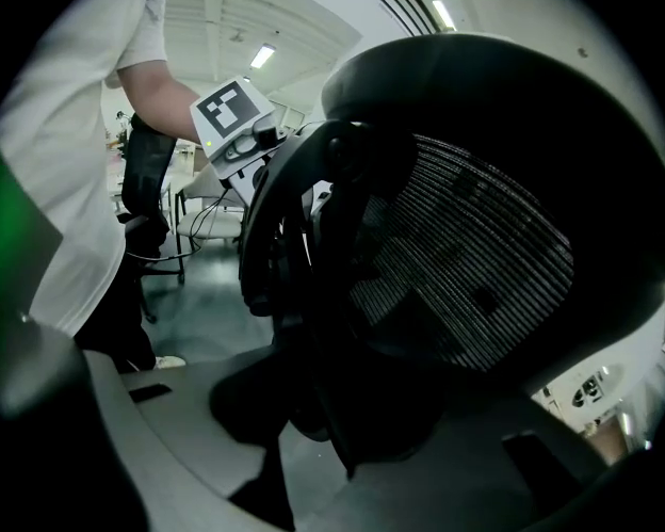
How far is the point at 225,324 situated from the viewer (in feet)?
3.057

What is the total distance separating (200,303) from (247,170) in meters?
1.211

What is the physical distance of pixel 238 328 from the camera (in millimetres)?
954

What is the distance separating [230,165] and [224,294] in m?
1.222

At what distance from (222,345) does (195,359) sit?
18.4cm

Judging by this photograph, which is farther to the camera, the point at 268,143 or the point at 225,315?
the point at 225,315

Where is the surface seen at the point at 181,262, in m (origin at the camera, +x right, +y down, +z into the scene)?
(-1.152, -0.022, 0.955)

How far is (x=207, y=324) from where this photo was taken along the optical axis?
2.847ft

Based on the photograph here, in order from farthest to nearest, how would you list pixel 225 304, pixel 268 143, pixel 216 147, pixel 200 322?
pixel 225 304 > pixel 200 322 > pixel 268 143 > pixel 216 147

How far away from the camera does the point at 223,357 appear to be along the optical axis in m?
0.776

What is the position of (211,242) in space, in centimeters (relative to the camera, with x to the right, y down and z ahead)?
(-124.0, -23.9, 140.4)

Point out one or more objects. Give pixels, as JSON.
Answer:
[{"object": "backrest", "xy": [480, 251]}, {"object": "mesh", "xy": [469, 273]}]

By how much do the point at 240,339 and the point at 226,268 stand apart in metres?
0.682

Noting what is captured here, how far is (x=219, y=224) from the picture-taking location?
96.4 cm

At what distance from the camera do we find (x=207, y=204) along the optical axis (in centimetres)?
124.3

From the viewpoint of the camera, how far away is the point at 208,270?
116.9 cm

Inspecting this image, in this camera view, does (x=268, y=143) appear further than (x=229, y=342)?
No

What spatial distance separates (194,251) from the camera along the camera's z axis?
121.9 centimetres
